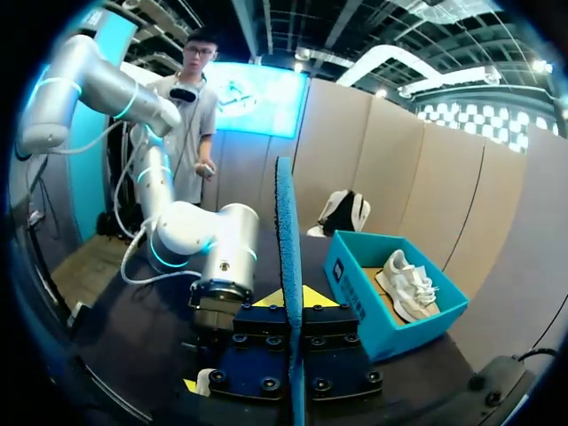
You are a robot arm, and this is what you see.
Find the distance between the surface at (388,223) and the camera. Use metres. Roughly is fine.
2.10 metres or so.
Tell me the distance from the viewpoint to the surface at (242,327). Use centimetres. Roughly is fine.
Close to 8 centimetres.
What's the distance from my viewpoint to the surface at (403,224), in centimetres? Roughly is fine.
About 212 centimetres from the camera.
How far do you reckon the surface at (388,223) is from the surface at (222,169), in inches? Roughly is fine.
78 inches
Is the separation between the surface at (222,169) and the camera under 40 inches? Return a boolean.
False
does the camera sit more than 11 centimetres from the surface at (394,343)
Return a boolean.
True
